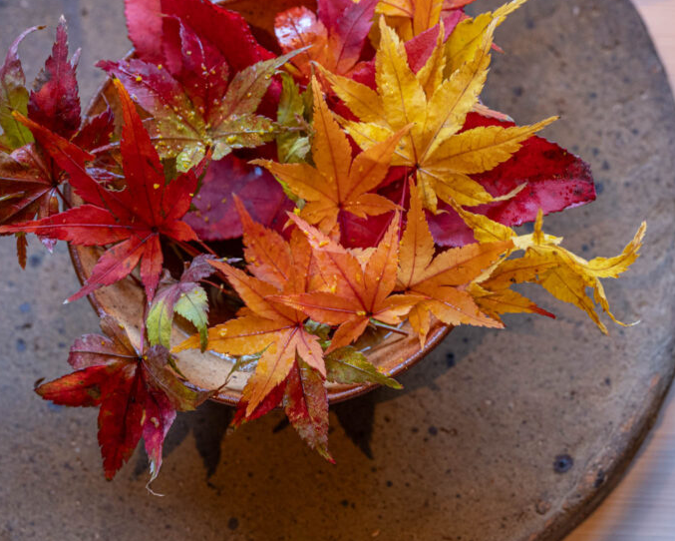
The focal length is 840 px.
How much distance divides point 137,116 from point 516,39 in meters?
0.32

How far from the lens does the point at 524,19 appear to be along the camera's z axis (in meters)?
0.57

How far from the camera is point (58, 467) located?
1.73ft

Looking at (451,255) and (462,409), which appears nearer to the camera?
(451,255)

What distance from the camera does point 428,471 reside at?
515mm

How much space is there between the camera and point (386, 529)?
51cm

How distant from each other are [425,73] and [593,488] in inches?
11.2

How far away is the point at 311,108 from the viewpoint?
40 cm

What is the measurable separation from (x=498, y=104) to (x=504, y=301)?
229 millimetres

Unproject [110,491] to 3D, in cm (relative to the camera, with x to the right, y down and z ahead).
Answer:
(-14, 13, 52)

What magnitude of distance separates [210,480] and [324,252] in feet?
0.76

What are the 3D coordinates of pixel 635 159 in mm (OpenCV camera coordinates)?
(197, -74, 546)

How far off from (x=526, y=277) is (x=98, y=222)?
0.19 m

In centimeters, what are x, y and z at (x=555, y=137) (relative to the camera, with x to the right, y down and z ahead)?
(14, -9, 55)

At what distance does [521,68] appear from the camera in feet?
1.83

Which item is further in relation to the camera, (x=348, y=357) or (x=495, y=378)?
(x=495, y=378)

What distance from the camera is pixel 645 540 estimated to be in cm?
55

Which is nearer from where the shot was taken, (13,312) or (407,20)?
(407,20)

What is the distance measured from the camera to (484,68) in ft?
1.13

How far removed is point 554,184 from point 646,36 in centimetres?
23

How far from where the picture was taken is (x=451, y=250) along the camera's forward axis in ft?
1.14
